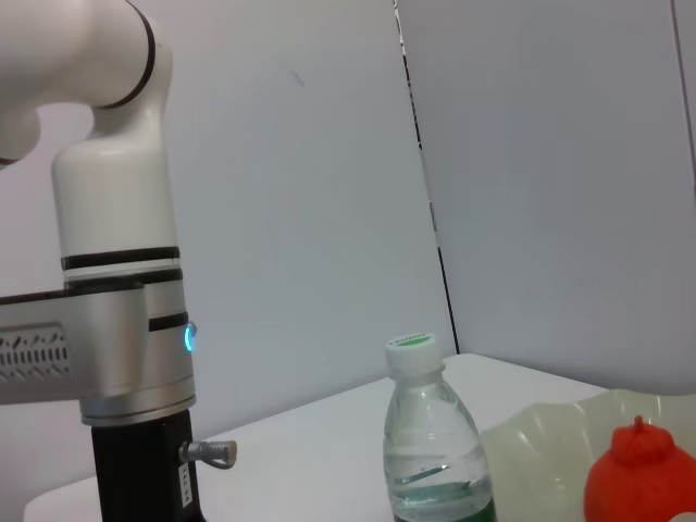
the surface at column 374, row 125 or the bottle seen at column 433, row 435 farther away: the surface at column 374, row 125
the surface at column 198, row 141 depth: 800 millimetres
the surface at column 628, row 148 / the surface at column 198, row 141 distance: 481 millimetres
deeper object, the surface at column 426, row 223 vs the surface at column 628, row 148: the surface at column 426, row 223
